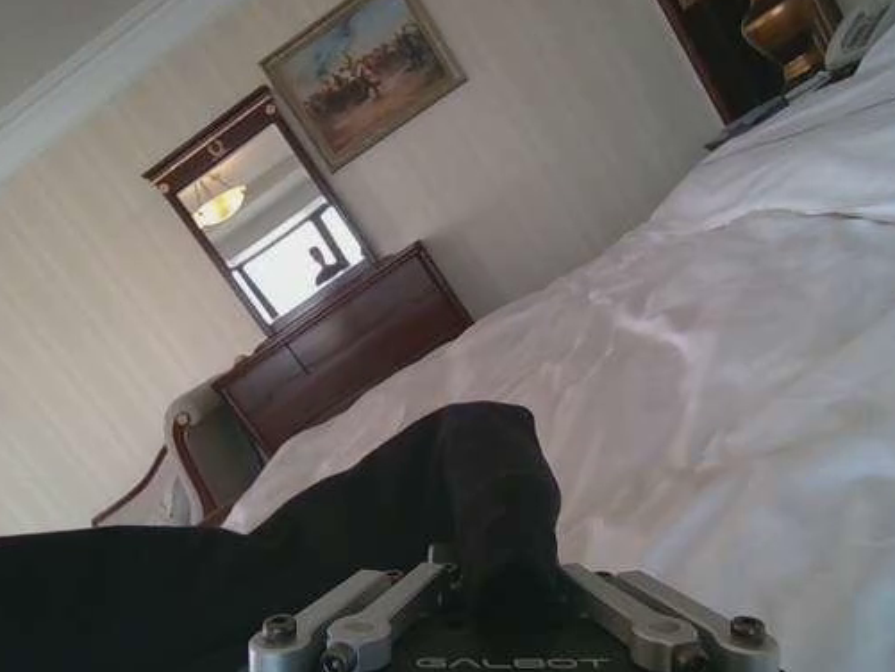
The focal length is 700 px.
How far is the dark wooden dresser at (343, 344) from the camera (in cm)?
322.7
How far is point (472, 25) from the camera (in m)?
3.328
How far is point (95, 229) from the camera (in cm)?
349.8
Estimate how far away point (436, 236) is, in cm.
355.0
